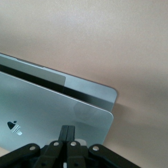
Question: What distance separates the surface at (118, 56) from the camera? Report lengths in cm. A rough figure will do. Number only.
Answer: 20

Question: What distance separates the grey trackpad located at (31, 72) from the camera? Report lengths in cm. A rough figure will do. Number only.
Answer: 23

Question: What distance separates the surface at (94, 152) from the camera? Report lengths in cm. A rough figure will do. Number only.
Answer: 10

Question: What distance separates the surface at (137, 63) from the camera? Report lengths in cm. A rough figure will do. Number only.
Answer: 20

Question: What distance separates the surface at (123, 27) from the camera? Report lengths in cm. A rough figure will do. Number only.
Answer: 19

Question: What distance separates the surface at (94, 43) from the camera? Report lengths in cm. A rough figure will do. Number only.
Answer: 20

